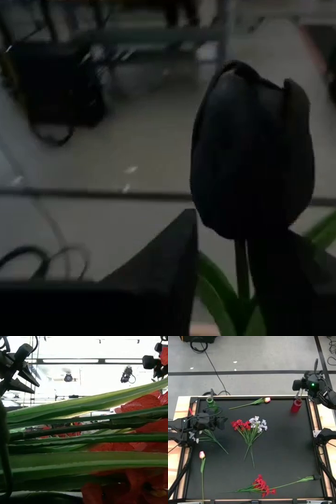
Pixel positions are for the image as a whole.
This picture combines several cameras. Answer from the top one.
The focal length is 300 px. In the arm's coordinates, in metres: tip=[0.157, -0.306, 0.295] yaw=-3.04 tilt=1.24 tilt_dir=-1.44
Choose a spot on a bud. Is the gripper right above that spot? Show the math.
Bud: at (254, 160)
Where the gripper would land: (224, 221)
Offset right in the picture ≈ 0.008 m
Offset up in the picture ≈ -0.007 m (measured in the arm's xy plane; from this camera angle, the point appears above the landing spot)
Picture right, in the arm's axes = (cos(yaw), sin(yaw)) = (cos(-3.04), sin(-3.04)) = (-0.995, -0.101)
Picture up, in the arm's axes = (-sin(yaw), cos(yaw)) = (0.101, -0.995)
Move = offset right * picture right + offset up * picture up = 0.008 * (-0.995, -0.101) + (-0.007) * (0.101, -0.995) = (-0.009, 0.006) m
New position = tip + move = (0.157, -0.306) + (-0.009, 0.006) = (0.148, -0.300) m
Length of the move = sqrt((-0.009)^2 + 0.006^2) = 0.011 m
Lined up (within 0.02 m)? 0.011 < 0.02, so yes
